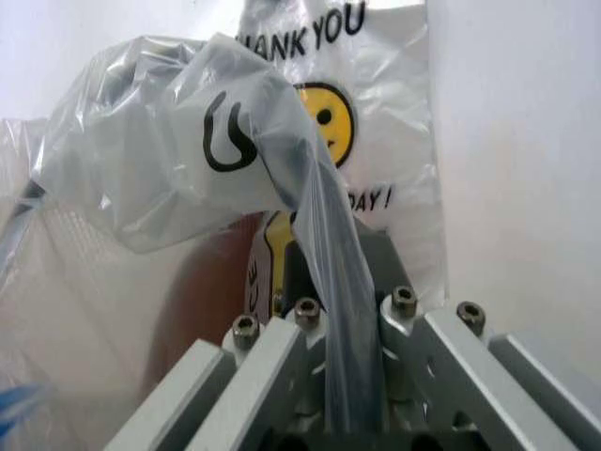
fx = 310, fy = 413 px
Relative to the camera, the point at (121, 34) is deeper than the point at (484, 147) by 9.1 cm.
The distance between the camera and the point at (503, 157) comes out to 33.1 cm.
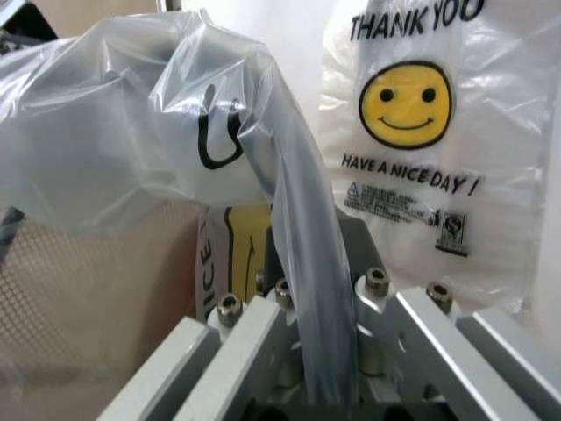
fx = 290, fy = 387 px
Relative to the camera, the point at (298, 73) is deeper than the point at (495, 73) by 25.5 cm.
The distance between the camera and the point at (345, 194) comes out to 48.7 cm.
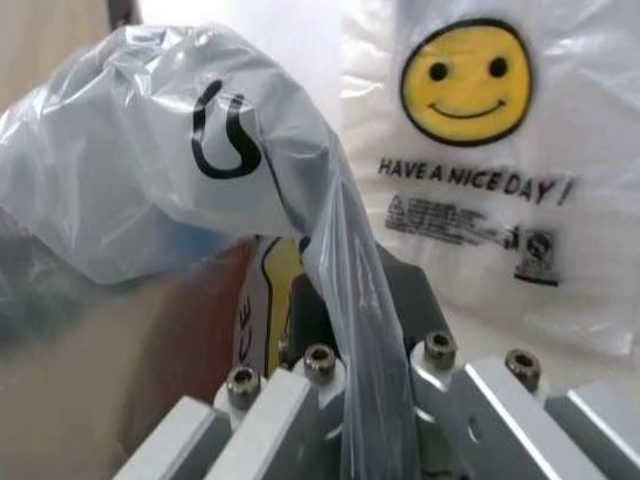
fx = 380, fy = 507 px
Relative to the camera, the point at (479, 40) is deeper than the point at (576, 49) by 5.4 cm.
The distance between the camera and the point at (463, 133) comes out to 38.0 cm.
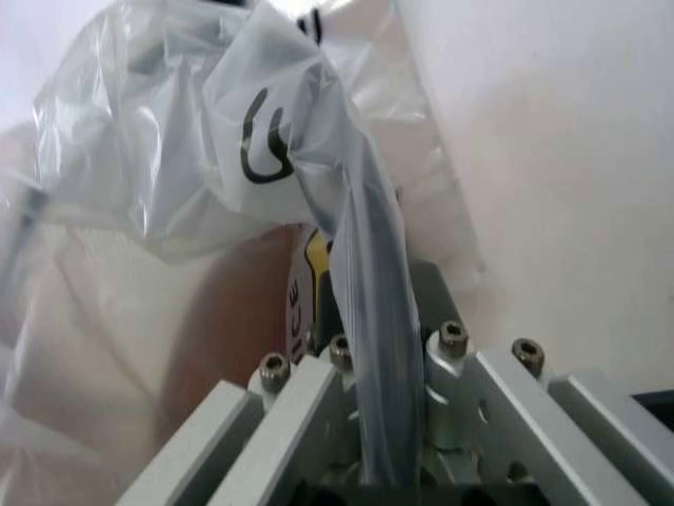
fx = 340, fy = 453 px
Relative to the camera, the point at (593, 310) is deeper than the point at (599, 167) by 5.9 cm.
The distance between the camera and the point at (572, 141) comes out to 31.4 cm.
